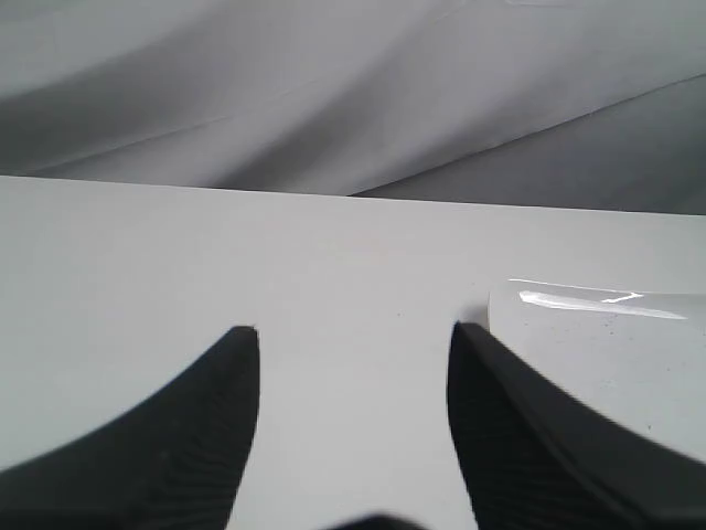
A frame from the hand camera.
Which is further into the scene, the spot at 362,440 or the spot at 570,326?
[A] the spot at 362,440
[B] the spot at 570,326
B
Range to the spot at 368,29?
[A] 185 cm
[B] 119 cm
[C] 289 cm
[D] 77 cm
D
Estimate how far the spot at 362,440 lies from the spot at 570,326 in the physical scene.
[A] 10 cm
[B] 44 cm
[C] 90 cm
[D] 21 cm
D
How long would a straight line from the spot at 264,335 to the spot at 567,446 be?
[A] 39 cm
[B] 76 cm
A
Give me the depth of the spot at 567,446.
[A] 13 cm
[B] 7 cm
B
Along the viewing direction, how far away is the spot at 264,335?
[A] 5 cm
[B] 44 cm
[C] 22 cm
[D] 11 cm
B
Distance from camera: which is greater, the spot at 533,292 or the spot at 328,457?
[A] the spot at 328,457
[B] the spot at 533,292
B
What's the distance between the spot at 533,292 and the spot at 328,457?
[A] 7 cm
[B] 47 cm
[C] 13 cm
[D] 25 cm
D
